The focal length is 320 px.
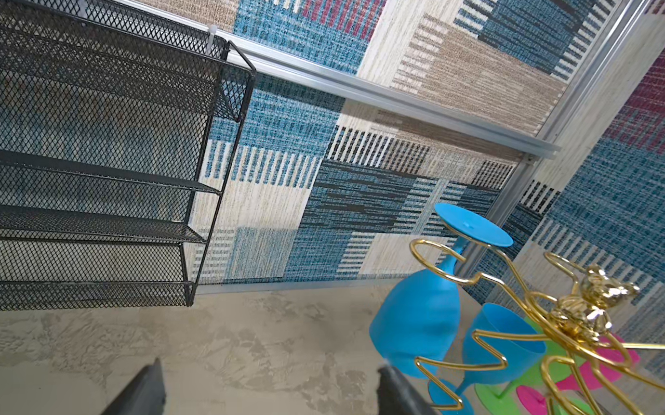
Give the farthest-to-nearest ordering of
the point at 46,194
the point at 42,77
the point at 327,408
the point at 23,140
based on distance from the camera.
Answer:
1. the point at 327,408
2. the point at 46,194
3. the point at 23,140
4. the point at 42,77

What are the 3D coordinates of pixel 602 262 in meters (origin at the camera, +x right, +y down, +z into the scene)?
(0.544, 0.105, 0.800)

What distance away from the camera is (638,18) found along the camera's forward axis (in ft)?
2.54

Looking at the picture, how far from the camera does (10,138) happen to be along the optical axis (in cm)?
32.5

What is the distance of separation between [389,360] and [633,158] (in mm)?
692

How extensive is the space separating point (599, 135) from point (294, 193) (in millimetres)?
675

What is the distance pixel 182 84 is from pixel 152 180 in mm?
115

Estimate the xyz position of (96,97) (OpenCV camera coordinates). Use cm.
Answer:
(-29.6, -13.0, 35.5)

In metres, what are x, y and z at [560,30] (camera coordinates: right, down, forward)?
(0.431, -0.324, 0.722)

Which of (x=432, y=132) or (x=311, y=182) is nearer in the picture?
(x=311, y=182)

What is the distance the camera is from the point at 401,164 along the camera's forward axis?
0.71m

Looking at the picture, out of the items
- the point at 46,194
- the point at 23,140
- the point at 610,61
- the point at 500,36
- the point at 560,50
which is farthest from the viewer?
the point at 610,61

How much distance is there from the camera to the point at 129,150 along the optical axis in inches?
16.04

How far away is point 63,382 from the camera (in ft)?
1.09

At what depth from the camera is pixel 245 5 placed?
1.299ft

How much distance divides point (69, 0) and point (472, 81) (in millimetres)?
656

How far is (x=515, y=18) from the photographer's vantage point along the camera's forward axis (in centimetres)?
64.3

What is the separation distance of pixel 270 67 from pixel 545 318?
36.5 centimetres

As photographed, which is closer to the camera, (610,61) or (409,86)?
(409,86)

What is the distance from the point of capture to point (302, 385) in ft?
1.58

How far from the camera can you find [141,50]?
32.5cm

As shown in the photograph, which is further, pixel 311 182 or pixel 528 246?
pixel 528 246

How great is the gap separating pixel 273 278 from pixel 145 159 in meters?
0.35
